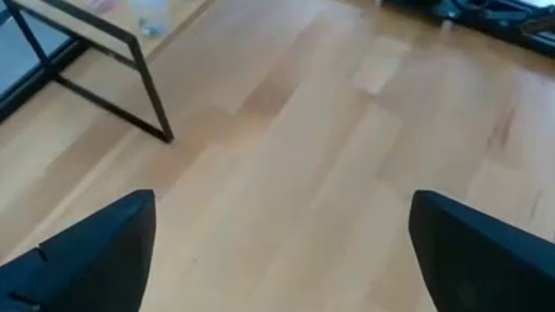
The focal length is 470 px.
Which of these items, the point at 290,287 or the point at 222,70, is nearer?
the point at 290,287

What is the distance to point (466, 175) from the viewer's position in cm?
55.7

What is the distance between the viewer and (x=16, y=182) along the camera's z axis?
52.4cm

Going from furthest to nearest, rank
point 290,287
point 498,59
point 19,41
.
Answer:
point 19,41 > point 498,59 > point 290,287

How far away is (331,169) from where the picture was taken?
0.553 meters

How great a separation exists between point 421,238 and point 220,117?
1.644 feet

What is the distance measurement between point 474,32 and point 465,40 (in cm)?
2.3

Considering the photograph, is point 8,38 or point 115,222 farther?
point 8,38

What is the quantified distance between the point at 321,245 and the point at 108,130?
0.293 metres

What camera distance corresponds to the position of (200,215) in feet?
1.688

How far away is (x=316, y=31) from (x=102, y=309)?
2.111 ft

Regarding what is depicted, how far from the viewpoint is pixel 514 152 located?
578 millimetres

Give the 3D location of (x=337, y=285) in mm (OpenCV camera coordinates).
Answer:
(58, 128, 479)

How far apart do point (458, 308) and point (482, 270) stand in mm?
12

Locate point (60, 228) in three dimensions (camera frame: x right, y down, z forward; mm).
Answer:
(-237, 79, 498)

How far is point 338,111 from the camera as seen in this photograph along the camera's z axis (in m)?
0.602

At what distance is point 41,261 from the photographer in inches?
2.75

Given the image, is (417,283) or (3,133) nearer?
(417,283)

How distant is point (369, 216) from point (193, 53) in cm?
32.7

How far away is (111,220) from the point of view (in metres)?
0.087

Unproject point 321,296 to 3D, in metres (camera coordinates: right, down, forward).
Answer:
(0.041, 0.137, 0.472)

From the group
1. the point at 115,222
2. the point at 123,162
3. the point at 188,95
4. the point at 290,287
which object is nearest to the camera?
the point at 115,222

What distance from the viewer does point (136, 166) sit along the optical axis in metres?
0.544
